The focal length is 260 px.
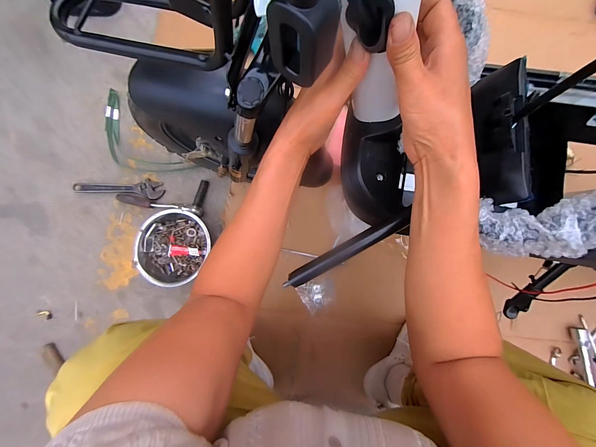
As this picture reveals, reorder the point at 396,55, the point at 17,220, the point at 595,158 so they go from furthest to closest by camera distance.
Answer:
the point at 17,220, the point at 595,158, the point at 396,55

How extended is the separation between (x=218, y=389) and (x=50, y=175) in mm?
860

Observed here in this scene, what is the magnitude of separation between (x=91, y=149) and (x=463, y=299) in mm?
972

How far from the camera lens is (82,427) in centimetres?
17.1

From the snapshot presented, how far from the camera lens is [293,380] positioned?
25.88 inches

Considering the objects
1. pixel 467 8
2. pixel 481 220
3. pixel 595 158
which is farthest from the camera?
pixel 595 158

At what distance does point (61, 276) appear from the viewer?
28.27 inches

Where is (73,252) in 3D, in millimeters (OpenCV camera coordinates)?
(-620, 81, 726)

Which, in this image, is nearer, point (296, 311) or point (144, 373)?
point (144, 373)

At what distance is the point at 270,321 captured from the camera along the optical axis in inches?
25.95

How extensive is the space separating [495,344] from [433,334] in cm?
5.7

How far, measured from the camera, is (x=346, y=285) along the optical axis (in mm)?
674

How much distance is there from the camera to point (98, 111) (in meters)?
0.747

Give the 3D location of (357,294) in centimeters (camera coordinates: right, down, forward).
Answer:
(15.2, 18.0, 66.9)

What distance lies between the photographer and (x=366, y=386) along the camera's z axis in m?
0.621

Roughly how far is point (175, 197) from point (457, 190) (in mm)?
697

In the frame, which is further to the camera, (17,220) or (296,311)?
(17,220)

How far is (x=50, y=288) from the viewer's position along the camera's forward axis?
2.345ft

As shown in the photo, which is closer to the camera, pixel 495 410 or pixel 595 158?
pixel 495 410

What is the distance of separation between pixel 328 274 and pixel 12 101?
1.090 meters

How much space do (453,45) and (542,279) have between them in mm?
549

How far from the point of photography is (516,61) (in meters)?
0.290

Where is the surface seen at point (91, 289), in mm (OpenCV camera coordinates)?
(-559, 178, 714)
